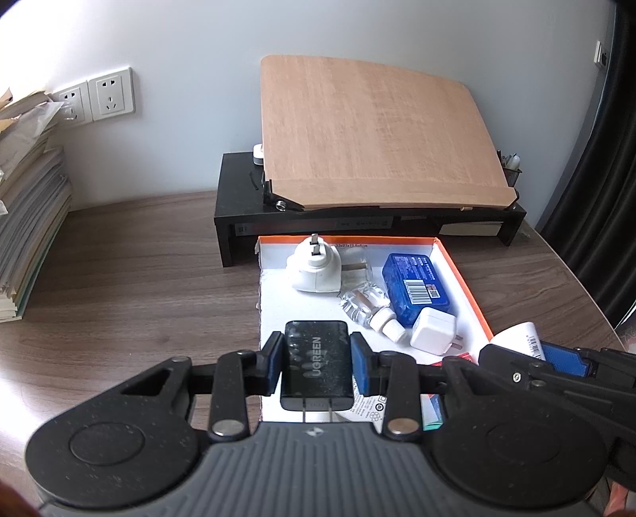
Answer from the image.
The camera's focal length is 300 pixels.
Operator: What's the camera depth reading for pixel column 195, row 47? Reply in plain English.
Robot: 327 mm from the camera.
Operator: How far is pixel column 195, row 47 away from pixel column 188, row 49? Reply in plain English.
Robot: Close to 12 mm.
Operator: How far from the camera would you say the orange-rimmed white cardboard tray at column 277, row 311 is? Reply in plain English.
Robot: 317 mm from the camera.
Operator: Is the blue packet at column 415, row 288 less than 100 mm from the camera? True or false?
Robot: False
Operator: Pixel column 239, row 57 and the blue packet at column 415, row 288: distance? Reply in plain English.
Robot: Looks like 419 mm.
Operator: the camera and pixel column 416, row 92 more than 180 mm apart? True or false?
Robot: True
